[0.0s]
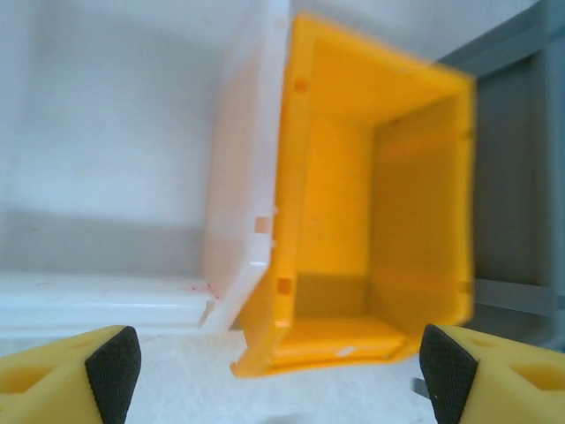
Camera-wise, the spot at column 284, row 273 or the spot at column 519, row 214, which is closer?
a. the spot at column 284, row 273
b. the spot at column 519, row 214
a
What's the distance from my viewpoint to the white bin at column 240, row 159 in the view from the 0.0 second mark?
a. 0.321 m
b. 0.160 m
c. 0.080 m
b
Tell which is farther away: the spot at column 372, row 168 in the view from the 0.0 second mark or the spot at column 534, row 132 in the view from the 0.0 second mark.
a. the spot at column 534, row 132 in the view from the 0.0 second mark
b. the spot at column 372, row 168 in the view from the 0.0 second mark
b
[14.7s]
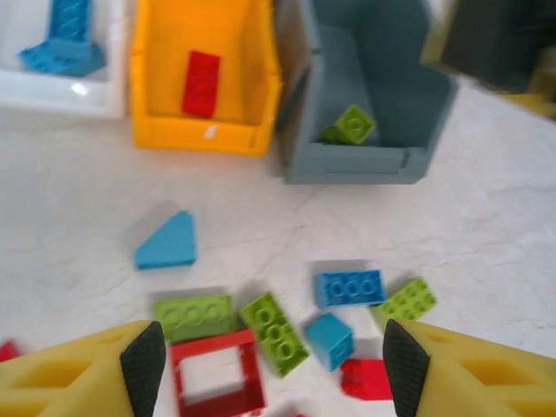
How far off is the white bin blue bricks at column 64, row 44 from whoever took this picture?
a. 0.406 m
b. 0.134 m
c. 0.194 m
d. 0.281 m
d
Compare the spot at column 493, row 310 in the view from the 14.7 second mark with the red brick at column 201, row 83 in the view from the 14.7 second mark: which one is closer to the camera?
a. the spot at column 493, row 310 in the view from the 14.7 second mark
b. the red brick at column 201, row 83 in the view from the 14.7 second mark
b
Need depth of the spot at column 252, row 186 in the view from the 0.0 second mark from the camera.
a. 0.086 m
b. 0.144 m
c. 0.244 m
b
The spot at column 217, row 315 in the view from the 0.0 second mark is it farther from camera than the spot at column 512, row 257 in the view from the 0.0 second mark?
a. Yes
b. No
b
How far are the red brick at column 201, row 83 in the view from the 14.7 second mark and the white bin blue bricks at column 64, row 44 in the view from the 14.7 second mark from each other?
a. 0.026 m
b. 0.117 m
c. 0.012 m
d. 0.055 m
b
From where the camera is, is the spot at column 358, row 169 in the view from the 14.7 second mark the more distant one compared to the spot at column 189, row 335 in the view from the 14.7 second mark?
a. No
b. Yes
b
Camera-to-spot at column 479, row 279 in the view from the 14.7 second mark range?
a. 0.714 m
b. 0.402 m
b
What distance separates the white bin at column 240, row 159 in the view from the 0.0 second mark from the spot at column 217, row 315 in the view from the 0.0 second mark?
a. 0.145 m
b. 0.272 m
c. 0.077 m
c
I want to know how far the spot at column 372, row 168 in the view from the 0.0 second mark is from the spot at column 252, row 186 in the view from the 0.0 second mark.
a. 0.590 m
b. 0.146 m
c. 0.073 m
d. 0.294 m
b
